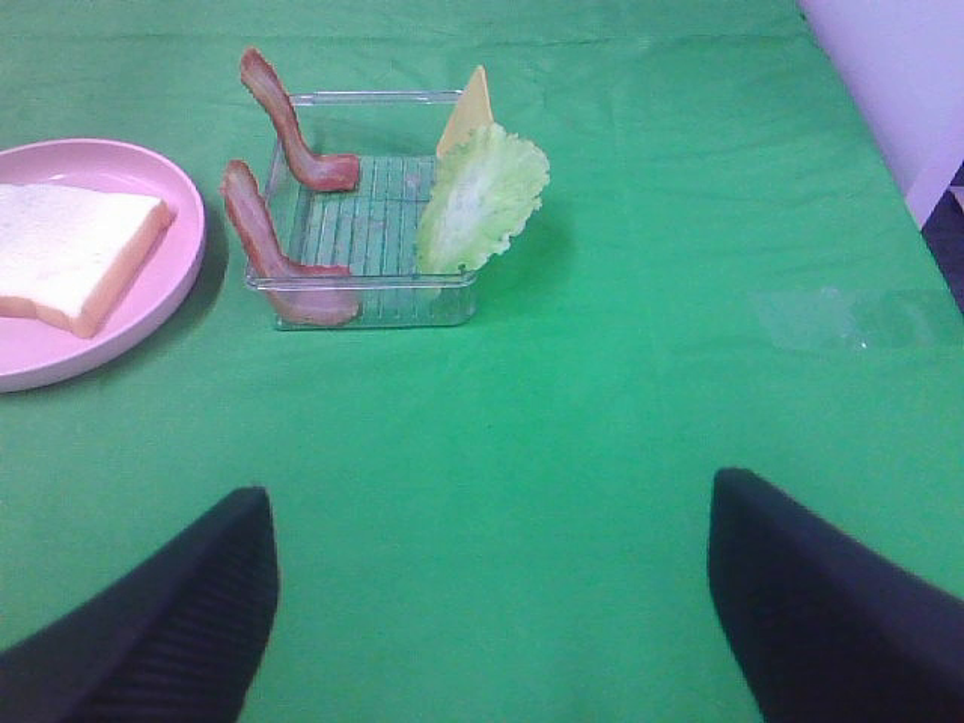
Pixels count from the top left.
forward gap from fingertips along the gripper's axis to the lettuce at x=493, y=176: 35.4 cm.
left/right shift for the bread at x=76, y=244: 23.6 cm to the left.
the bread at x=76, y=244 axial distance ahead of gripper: 34.7 cm.
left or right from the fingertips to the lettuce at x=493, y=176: Right.
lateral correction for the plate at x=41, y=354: Left.
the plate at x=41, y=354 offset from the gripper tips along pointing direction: 30.2 cm.
